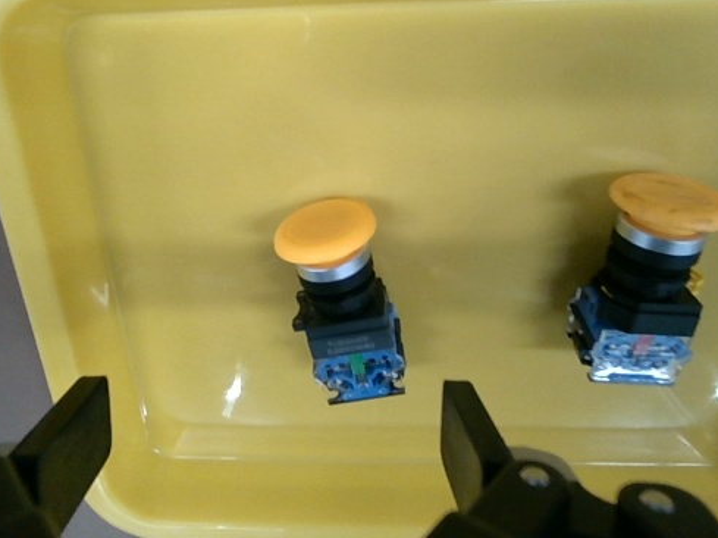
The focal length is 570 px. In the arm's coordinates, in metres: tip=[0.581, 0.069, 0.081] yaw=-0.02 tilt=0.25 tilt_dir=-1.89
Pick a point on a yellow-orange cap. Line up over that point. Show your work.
Yellow-orange cap: at (326, 232)
Where the gripper would land: (300, 293)
Offset right in the picture ≈ 0.011 m
Offset up in the picture ≈ 0.024 m
Picture right, in the arm's axes = (cos(yaw), sin(yaw)) = (cos(-0.02), sin(-0.02)) = (1.000, -0.020)
Picture up, in the arm's axes = (-sin(yaw), cos(yaw)) = (0.020, 1.000)
Move = offset right · picture right + offset up · picture up = 0.011 · (1.000, -0.020) + 0.024 · (0.020, 1.000) = (0.011, 0.024) m
New position = tip + move = (0.581, 0.069) + (0.011, 0.024) = (0.592, 0.093) m
Length of the move = √(0.011² + 0.024²) = 0.026 m
Lined up to begin with (within 0.02 m)? 0.026 ≥ 0.02, so no
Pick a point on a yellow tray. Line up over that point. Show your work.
Yellow tray: at (460, 75)
Where the gripper would land: (300, 293)
Offset right in the picture ≈ 0.059 m
Offset up in the picture ≈ 0.078 m
Picture right, in the arm's axes = (cos(yaw), sin(yaw)) = (cos(-0.02), sin(-0.02)) = (1.000, -0.020)
Picture up, in the arm's axes = (-sin(yaw), cos(yaw)) = (0.020, 1.000)
Move = offset right · picture right + offset up · picture up = 0.059 · (1.000, -0.020) + 0.078 · (0.020, 1.000) = (0.061, 0.077) m
New position = tip + move = (0.581, 0.069) + (0.061, 0.077) = (0.642, 0.146) m
Length of the move = √(0.061² + 0.077²) = 0.098 m
Lined up to begin with (within 0.02 m)? 0.098 ≥ 0.02, so no
